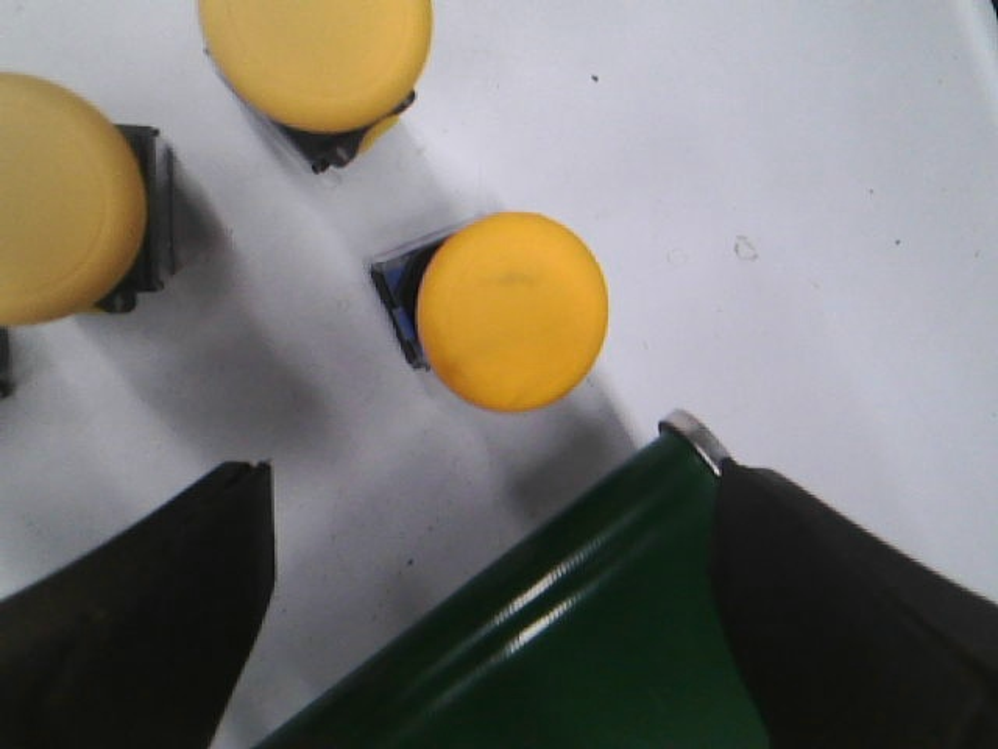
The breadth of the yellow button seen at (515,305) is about 3.8 centimetres.
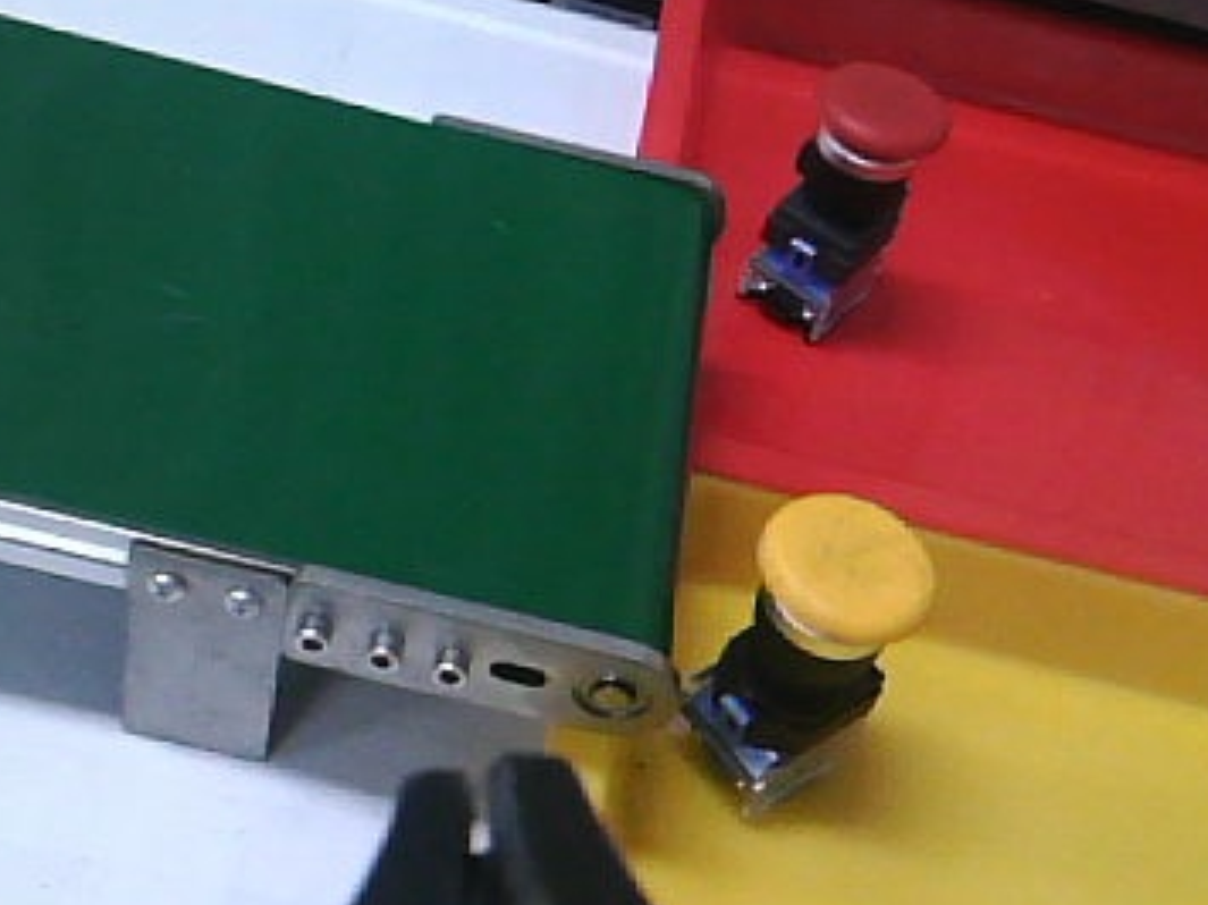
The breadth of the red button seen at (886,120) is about 3.4 centimetres.
